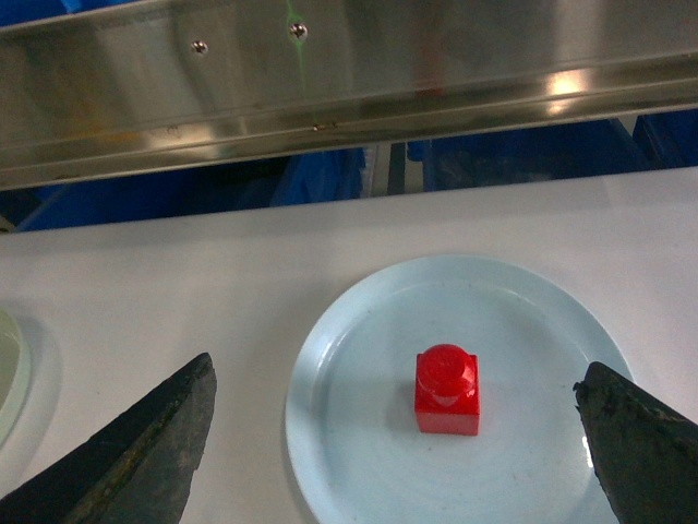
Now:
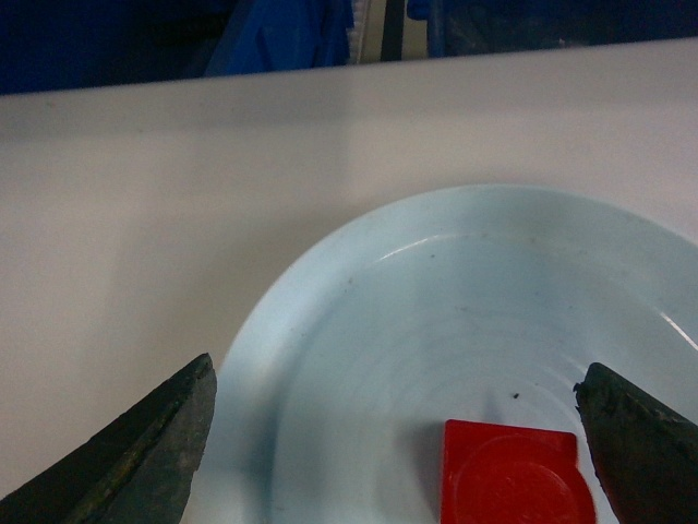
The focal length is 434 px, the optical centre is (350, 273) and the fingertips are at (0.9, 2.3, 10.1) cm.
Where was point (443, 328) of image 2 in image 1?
[421, 333]
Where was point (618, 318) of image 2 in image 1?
[517, 324]
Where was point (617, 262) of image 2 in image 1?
[517, 295]
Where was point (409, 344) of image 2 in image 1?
[403, 342]
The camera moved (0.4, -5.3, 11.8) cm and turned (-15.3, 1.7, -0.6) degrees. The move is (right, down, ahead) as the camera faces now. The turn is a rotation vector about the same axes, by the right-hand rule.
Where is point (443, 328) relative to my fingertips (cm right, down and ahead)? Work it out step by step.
In image 1: (421, 333)
Lens distortion: small
With the camera's turn undone = (421, 333) rotated by (15.3, -1.7, 0.6) degrees = (408, 217)
Parallax in y = 217 − 328 = -111 px
Pixels from centre = 217 − 273 = -56 px
Depth = (focal length × move down − pixels from centre × move ahead) ÷ parallax = (434 × (-5.3) − (-56) × 11.8) ÷ (-111) = (-2300.2 − (-660.8)) ÷ (-111) = -1639.4 ÷ (-111) = 14.8 cm
Right of the camera = (x − centre x) × depth ÷ focal length = (443 − 350) × 14.8 ÷ 434 = 3.2 cm
Down from the camera = (y − centre y) × depth ÷ focal length = (328 − 273) × 14.8 ÷ 434 = 1.9 cm
Offset = (right, down, depth) − fingertips = (3.2, 1.9, 14.8) − (0.9, 2.3, 10.1) = (2.3, -0.4, 4.7) cm
If I closed now, would that point be between the fingertips? no
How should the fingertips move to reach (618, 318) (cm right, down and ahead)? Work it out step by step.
In image 1: (517, 324)
Lens distortion: small
With the camera's turn undone = (517, 324) rotated by (15.3, -1.7, 0.6) degrees = (503, 209)
Parallax in x = 503 − 618 = -115 px
Pixels from centre = 503 − 350 = 153 px
Depth = (focal length × move right − pixels from centre × move ahead) ÷ parallax = (434 × 0.4 − 153 × 11.8) ÷ (-115) = (173.6 − 1805.4) ÷ (-115) = -1631.8 ÷ (-115) = 14.2 cm
Right of the camera ≈ 8.9 cm
Down from the camera ≈ 1.5 cm
Offset = (right, down, depth) − fingertips = (8.9, 1.5, 14.2) − (0.9, 2.3, 10.1) = (8.0, -0.8, 4.1) cm
If I closed now, would that point be between the fingertips? no
